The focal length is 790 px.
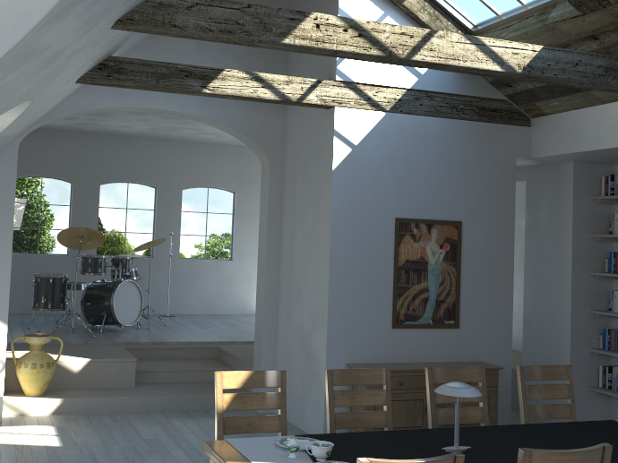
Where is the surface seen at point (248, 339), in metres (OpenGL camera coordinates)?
(-0.79, -1.41, -10.42)

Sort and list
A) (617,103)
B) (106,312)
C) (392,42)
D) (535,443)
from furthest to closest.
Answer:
(106,312) → (617,103) → (392,42) → (535,443)

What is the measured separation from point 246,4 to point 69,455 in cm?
394

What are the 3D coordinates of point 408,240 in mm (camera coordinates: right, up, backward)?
(953, -83, -7679)

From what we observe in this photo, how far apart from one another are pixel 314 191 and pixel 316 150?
403 millimetres

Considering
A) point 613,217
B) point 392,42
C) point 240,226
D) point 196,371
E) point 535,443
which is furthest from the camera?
point 240,226

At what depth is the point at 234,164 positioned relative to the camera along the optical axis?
1371cm

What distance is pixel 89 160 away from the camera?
12752mm

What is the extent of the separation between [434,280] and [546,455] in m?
4.42

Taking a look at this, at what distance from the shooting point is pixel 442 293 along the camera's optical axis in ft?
25.7

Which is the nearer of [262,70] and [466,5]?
[466,5]

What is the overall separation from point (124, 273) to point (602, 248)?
6197 millimetres

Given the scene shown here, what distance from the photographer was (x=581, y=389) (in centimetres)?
848

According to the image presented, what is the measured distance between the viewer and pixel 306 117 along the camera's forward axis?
801 centimetres

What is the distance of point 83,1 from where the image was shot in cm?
323

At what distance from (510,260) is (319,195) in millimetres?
2092

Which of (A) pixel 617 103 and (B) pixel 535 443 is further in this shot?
(A) pixel 617 103

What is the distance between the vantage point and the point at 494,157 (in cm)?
807

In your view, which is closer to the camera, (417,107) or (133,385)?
(417,107)

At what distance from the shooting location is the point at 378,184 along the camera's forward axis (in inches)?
297

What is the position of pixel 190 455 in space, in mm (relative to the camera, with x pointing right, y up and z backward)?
(-996, -1870, -6704)

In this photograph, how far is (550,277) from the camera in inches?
344

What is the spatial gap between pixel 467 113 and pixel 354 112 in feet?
4.15
